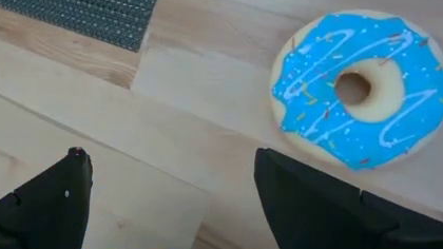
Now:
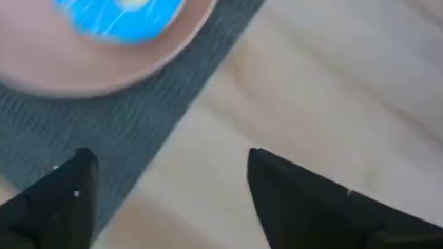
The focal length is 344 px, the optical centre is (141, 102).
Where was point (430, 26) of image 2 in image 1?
out of view
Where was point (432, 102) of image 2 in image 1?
out of view
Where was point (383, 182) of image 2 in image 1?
out of view
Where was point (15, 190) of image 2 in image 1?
[64, 29]
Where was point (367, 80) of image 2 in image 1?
out of view
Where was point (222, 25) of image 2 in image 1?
out of view
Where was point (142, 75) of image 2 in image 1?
out of view
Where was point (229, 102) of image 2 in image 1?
out of view
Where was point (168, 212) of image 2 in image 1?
out of view
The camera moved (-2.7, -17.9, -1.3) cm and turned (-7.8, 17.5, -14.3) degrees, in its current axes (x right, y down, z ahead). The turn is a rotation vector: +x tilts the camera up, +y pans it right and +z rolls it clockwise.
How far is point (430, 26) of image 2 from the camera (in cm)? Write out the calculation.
Same point in image 1: out of view, so can't triangulate
Depth ≈ 22.2 cm
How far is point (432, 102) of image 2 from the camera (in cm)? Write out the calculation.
Same point in image 1: out of view, so can't triangulate
Depth ≈ 22.3 cm
